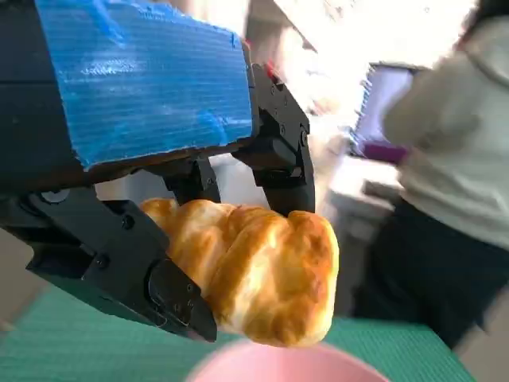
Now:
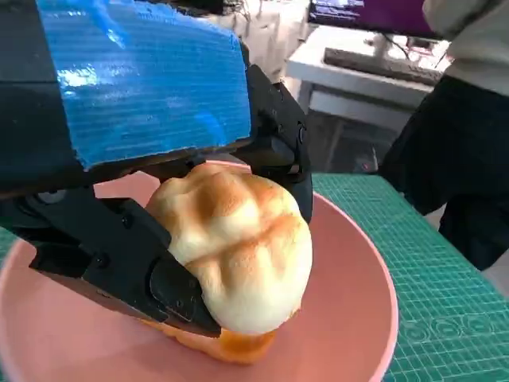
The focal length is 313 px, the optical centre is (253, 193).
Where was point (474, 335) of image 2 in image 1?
out of view
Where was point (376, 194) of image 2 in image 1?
[428, 353]
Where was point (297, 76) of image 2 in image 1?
[336, 205]
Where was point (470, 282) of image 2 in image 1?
out of view
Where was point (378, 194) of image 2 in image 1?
[430, 353]
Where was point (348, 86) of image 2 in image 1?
[385, 217]
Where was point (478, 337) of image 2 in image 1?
out of view
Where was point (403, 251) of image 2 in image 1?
out of view
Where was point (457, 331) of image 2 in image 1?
out of view
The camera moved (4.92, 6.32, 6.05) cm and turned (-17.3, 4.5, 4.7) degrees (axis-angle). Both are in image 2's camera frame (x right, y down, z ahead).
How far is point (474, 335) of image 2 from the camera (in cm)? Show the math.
Match in image 1: out of view, so can't triangulate
Estimated depth ≈ 26.2 cm
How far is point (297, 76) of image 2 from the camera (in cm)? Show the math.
Match in image 1: (336, 205)
Lens distortion: small
With the camera's turn undone = (336, 205) rotated by (17.3, -4.5, -4.7) degrees = (309, 103)
Parallax in y = 103 - 76 = 27 px
Pixels from centre = 103 - 193 = -90 px
Depth = (focal length × move down - pixels from centre × move ahead) / parallax = (313 × 6.32 - (-90) × 6.05) / 27 = (1978.16 - (-544.5)) / 27 = 2522.66 / 27 = 93.4 cm
